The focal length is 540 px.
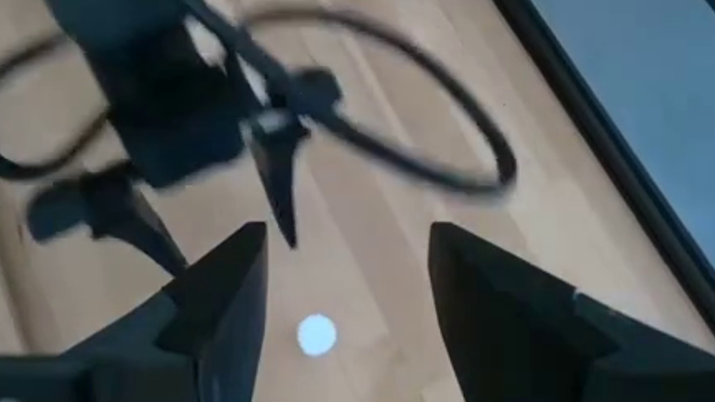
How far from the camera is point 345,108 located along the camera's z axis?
0.480 metres

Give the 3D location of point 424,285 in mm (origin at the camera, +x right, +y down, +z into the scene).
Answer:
(52, 68, 454)

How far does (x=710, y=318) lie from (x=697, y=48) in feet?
4.943

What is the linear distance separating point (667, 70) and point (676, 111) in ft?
0.431

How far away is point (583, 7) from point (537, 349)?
1805mm

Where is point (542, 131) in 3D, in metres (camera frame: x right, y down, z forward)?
(0.167, -0.065, 0.510)

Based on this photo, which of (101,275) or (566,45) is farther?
(566,45)

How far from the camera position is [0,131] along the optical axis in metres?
0.417

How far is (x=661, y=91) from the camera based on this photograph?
1.624 meters

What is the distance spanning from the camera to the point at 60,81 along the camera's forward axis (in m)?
0.438

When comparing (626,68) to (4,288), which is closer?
(4,288)

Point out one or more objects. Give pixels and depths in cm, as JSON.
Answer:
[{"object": "white cap", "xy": [318, 336], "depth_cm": 42.6}]

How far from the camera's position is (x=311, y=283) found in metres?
0.437

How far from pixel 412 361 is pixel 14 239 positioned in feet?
1.096

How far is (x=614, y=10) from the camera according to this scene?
1.666 metres

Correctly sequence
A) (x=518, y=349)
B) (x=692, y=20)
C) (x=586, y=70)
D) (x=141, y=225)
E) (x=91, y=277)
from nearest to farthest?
(x=518, y=349)
(x=141, y=225)
(x=91, y=277)
(x=586, y=70)
(x=692, y=20)

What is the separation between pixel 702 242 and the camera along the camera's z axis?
152.3cm

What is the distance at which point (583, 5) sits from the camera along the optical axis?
1646 millimetres
